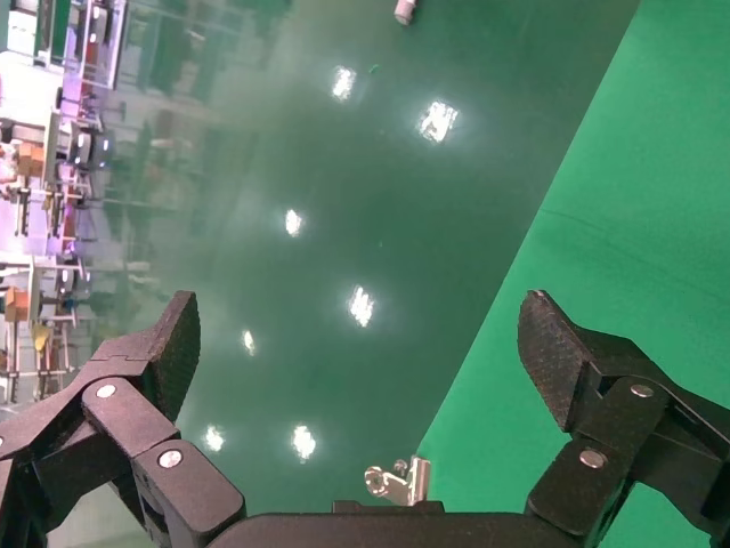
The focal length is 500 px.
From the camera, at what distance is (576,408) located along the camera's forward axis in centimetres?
12.9

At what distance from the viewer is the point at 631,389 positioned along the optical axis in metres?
0.110

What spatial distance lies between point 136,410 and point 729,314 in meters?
0.271

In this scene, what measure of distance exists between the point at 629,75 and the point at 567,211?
8.2 cm

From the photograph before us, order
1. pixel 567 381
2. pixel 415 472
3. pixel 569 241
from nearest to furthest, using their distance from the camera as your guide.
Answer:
pixel 567 381
pixel 569 241
pixel 415 472

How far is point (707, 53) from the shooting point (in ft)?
0.870

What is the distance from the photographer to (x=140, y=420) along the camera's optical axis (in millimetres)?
96

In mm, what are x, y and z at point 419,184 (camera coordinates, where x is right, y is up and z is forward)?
(51, 86, 485)

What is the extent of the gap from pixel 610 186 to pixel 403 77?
0.917ft

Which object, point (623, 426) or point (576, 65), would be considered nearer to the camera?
point (623, 426)

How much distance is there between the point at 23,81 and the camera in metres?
3.884

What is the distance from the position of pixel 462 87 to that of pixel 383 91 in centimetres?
12.3

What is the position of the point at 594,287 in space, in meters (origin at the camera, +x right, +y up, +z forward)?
(0.136, -0.008, 0.305)

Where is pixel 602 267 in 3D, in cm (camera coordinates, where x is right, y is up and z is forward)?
(13.9, 0.4, 30.1)

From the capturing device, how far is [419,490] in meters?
0.383

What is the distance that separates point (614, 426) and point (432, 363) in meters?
0.365

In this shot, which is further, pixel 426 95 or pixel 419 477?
pixel 426 95

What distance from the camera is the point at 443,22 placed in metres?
0.468

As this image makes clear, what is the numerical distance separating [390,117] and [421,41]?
7.7cm

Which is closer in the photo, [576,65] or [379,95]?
[576,65]

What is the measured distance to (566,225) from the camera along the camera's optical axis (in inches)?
12.64

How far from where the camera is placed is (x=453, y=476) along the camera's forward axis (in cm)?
38.2

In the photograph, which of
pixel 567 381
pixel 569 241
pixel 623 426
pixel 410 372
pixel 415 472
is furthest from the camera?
pixel 410 372
